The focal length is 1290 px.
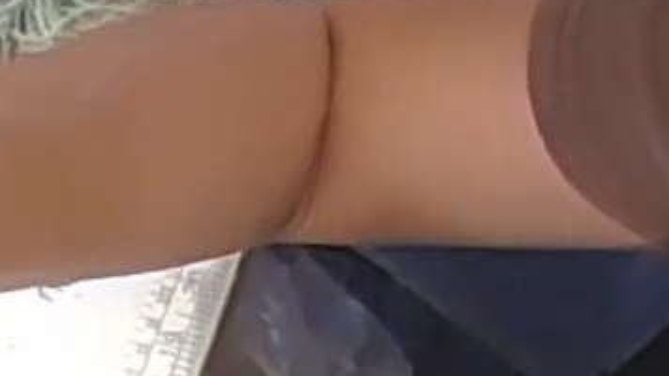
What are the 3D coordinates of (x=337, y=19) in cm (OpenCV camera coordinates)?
(0.1, -4.9, 37.5)

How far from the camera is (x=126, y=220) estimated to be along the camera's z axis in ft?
1.040

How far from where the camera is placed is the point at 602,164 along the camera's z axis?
1.018ft

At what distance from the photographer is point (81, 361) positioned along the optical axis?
1.345ft

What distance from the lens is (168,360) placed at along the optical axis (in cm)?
41.8

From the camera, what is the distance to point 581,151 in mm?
312

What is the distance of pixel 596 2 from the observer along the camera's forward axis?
0.314 m

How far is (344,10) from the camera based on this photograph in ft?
1.245

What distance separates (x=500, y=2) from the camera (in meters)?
0.353

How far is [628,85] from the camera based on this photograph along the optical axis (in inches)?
11.99
